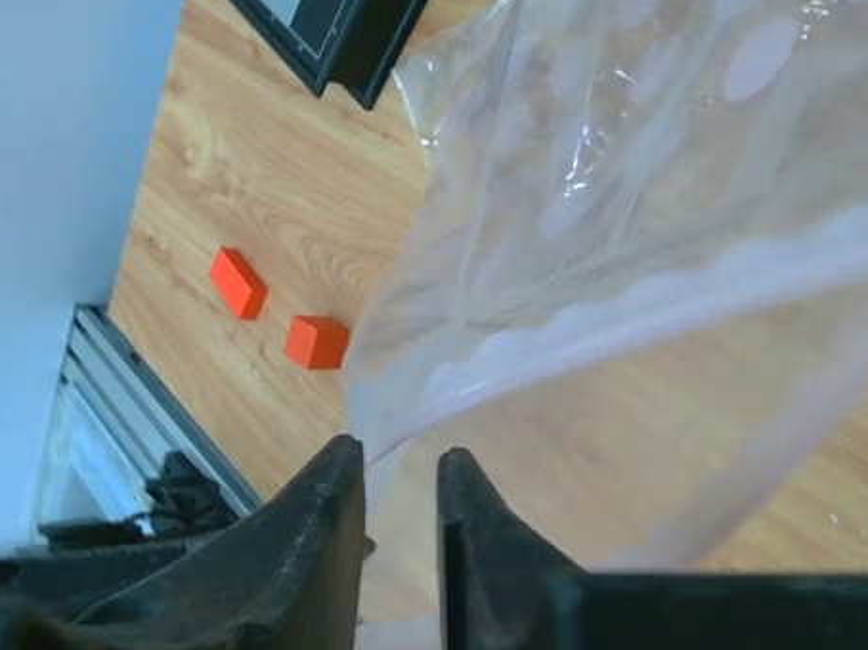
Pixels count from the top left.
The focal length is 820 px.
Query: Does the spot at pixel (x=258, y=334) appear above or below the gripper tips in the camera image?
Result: above
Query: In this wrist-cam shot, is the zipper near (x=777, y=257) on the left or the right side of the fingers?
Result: right
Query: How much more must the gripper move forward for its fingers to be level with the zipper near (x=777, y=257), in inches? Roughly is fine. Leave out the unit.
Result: 5
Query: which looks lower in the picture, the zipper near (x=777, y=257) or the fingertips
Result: the fingertips
